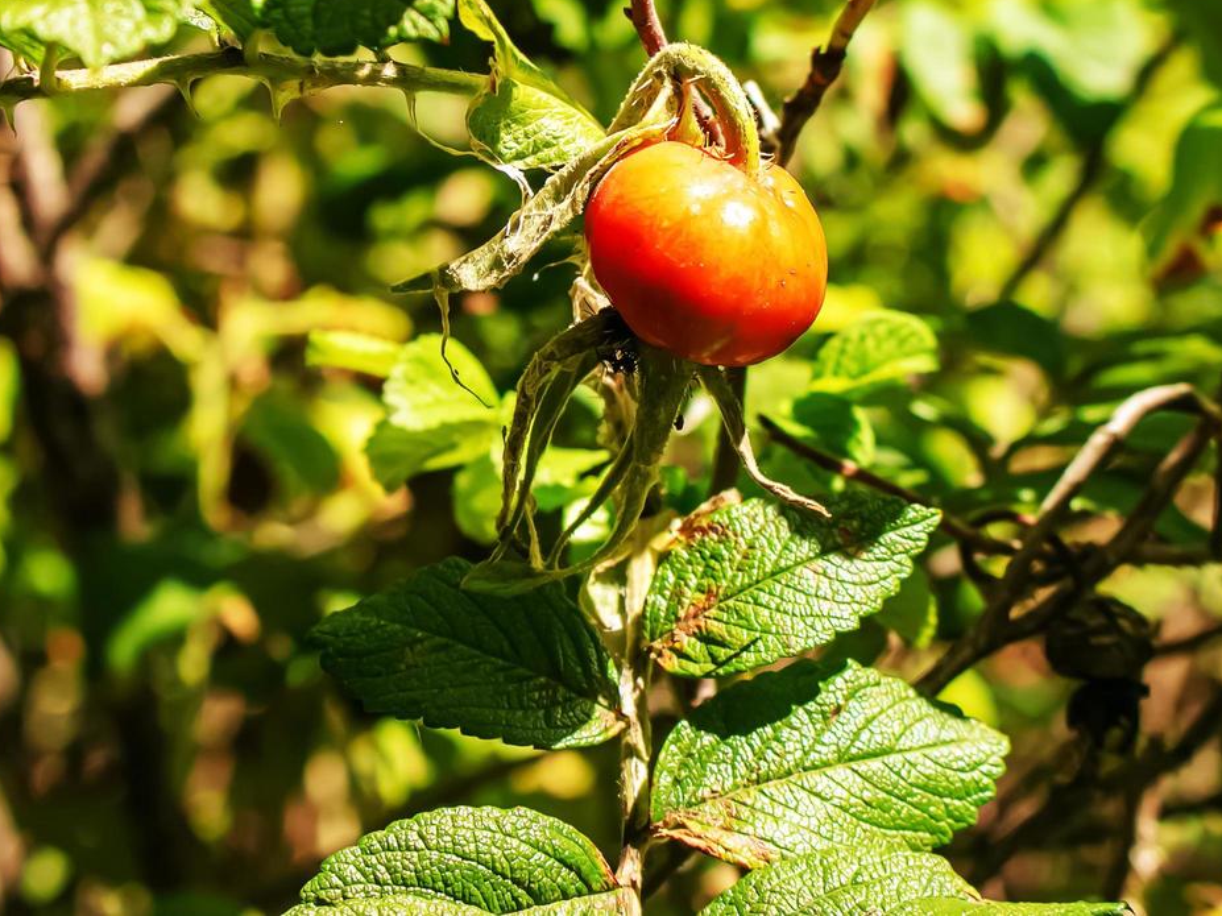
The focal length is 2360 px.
Input: Report the longest visible dimension of the green serrated leaf at pixel (x=820, y=766). Measure in mm. Answer in JSON.
Output: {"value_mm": 36}
Input: Would you mind estimating how wide the green serrated leaf at pixel (x=820, y=766) is? Measure in mm. Answer in JSON.
Output: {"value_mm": 19}
